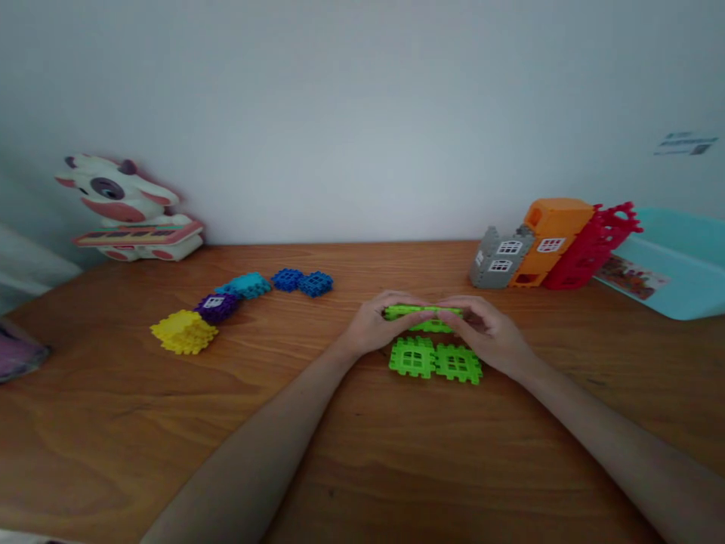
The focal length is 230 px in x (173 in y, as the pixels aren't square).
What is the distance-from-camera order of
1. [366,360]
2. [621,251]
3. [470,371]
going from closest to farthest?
[470,371], [366,360], [621,251]

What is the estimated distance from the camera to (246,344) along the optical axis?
366 mm

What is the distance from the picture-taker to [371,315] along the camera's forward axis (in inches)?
12.42

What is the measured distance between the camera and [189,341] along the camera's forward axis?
343 mm

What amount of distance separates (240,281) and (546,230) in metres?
0.52

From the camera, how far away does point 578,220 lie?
1.044 ft

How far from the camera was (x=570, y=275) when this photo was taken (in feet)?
1.30

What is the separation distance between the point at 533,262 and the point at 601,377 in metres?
0.21

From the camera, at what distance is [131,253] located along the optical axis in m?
0.57

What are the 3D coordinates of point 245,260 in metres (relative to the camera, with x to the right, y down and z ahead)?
(-0.295, -0.038, 0.584)

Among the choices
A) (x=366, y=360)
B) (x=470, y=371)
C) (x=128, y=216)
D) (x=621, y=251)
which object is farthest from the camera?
(x=128, y=216)

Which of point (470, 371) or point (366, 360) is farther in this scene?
point (366, 360)

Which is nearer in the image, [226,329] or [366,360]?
[366,360]

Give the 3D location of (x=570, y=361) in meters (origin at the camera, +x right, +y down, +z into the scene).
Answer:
(0.263, 0.148, 0.310)

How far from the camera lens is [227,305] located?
401 mm

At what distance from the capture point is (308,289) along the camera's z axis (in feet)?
1.45

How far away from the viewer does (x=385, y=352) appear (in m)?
0.34

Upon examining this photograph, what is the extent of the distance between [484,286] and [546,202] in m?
0.20

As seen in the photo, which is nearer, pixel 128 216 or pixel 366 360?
pixel 366 360

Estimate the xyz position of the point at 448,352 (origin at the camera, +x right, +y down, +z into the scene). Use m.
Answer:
(0.116, 0.143, 0.325)

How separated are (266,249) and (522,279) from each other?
2.016 feet

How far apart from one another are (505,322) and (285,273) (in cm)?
39.8

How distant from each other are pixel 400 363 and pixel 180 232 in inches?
24.13
